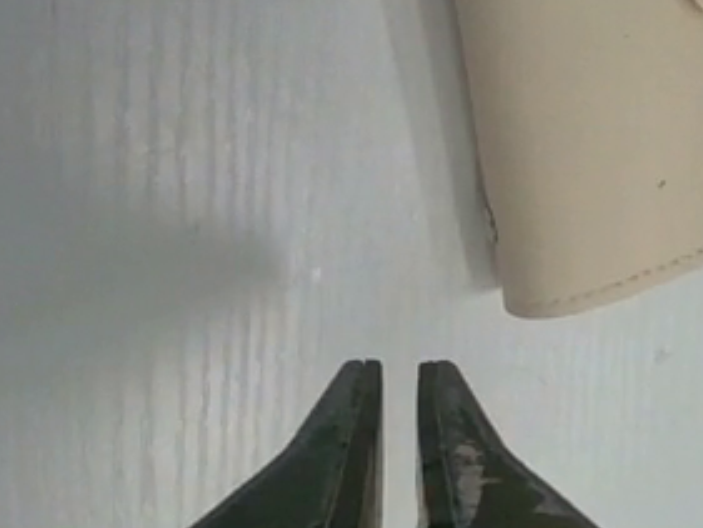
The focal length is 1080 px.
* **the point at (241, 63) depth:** 16.4 centimetres.
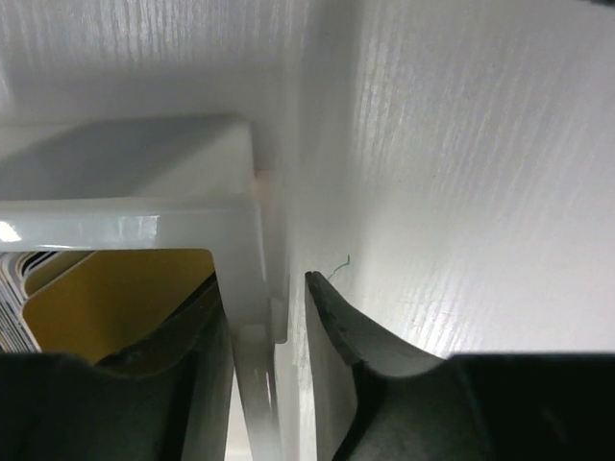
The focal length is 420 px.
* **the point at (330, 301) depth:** 11.5 centimetres.
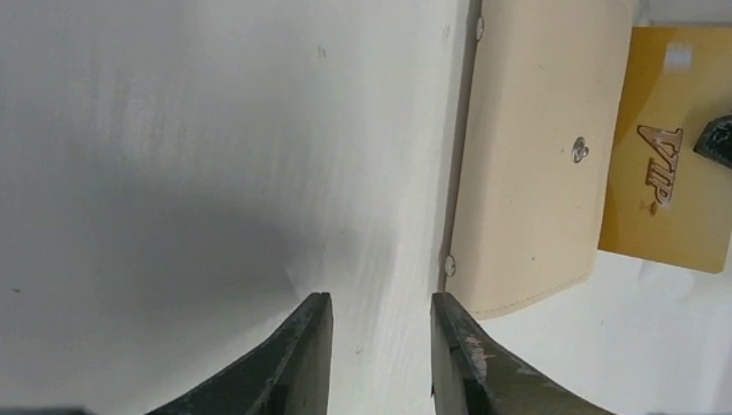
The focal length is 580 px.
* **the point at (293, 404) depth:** 8.3 centimetres.
